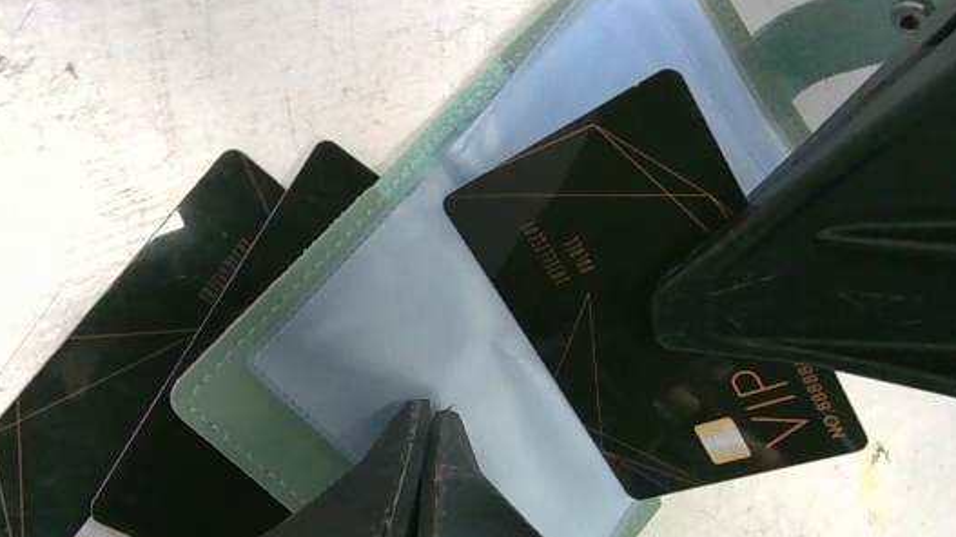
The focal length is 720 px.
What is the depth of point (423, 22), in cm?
15.5
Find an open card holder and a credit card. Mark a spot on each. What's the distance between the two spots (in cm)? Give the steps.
Open card holder: pixel (403, 298), depth ≈ 15.2 cm
Credit card: pixel (603, 262), depth ≈ 14.3 cm
Offset across the image ≈ 4.1 cm
Depth offset = 15.2 − 14.3 = 0.9 cm
Distance = √(offset across the image² + depth offset²) = √(4.1² + 0.9²) = 4.2 cm
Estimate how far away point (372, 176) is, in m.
0.15
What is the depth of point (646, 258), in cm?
13.8
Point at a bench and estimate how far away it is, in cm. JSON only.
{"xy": [58, 44], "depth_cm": 12.8}
